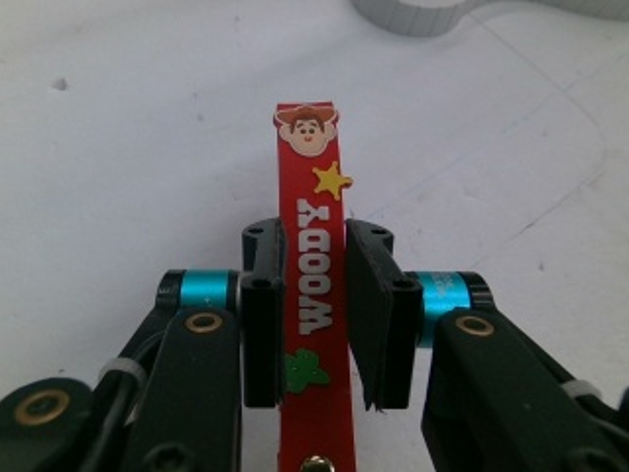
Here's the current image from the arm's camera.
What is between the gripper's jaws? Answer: A long red strap with decorations on it is between the jaws.
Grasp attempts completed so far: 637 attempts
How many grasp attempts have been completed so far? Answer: 637 attempts
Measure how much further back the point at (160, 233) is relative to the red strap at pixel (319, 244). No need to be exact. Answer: About 5 cm
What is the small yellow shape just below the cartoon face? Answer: A star
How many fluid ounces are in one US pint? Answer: There are 16 US fluid ounces in one US pint.
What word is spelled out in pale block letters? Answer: The pale letters spell the word WOODY.
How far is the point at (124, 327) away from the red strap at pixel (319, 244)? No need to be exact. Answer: About 7 cm
